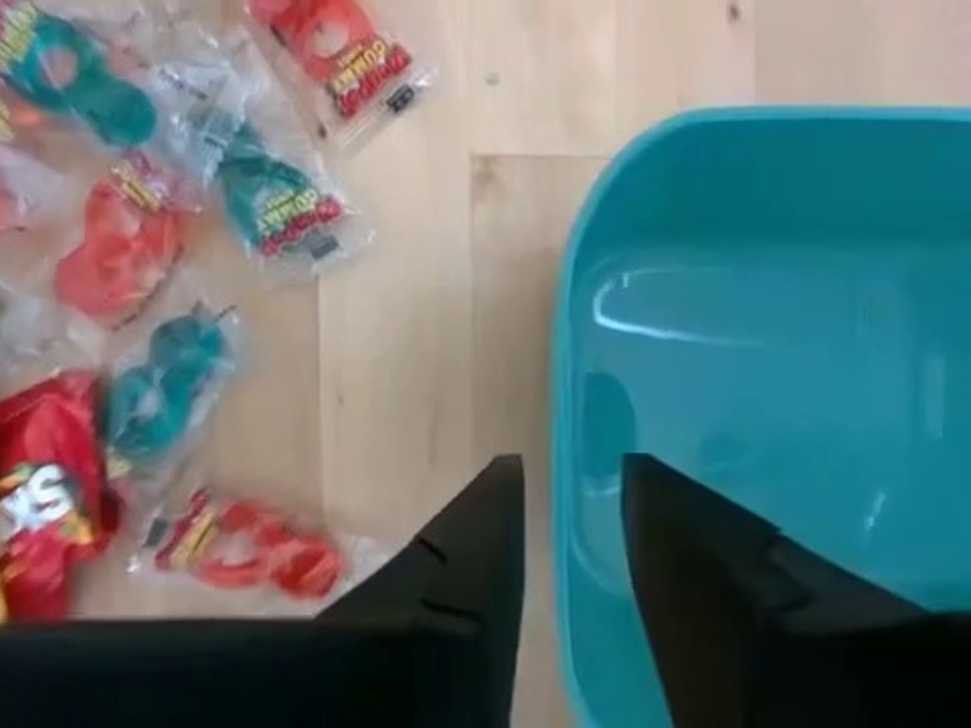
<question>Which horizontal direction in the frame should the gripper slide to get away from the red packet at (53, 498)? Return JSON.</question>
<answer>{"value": "right"}</answer>
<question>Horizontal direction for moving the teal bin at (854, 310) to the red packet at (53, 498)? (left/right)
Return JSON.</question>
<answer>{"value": "left"}</answer>
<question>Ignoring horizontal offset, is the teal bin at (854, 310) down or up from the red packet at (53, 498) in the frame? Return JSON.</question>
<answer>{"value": "up"}</answer>
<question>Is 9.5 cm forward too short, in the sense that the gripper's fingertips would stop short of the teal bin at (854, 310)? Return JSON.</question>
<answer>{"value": true}</answer>
